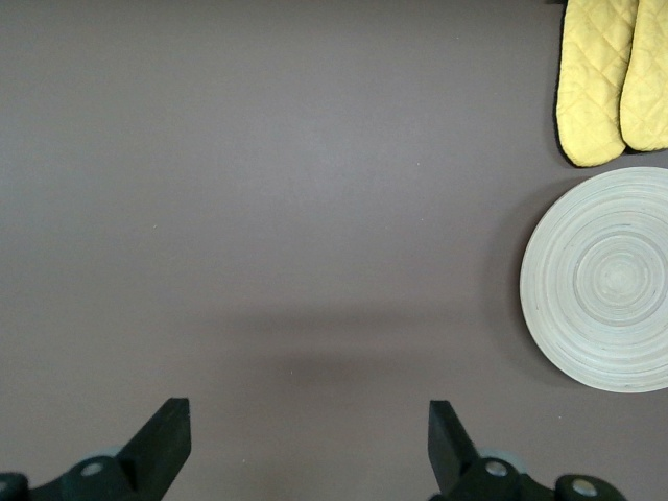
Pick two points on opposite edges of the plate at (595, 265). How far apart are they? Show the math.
Actual size ≈ 27.8 cm
Opposite edges: (593, 177), (593, 386)
Size in pixels = 386 - 177 = 209 px
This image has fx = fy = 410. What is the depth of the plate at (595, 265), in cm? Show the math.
Distance = focal length × actual size / size in pixels = 410 × 27.8 / 209 = 54.5 cm
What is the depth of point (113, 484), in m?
0.097
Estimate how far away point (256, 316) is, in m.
0.568
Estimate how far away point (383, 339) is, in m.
0.568
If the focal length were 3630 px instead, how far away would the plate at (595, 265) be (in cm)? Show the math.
Distance = focal length × actual size / size in pixels = 3630 × 27.8 / 209 = 482.8 cm
